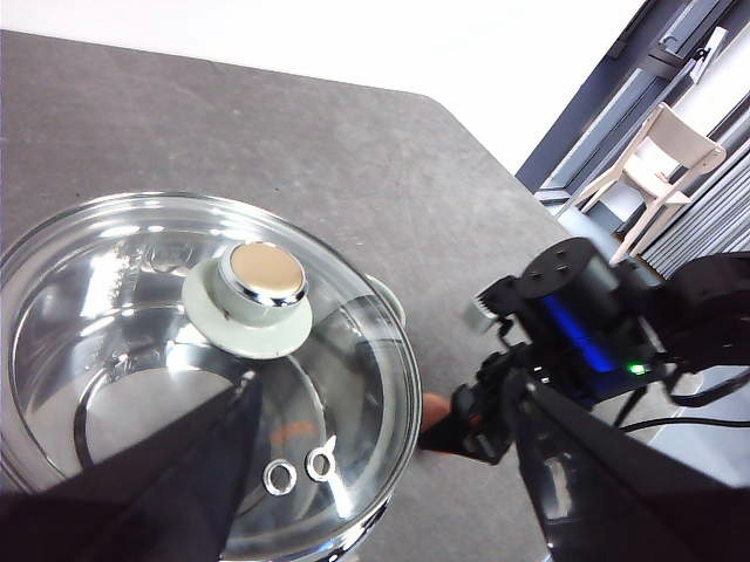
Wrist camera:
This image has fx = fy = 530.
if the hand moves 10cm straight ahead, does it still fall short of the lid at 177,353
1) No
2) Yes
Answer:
2)
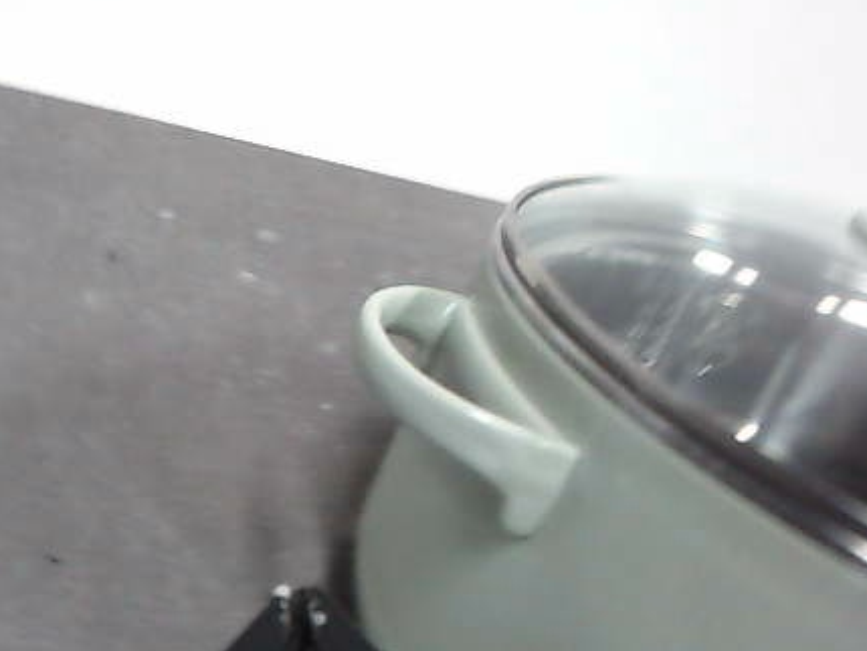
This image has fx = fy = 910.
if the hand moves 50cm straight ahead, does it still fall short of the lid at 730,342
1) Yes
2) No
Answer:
2)
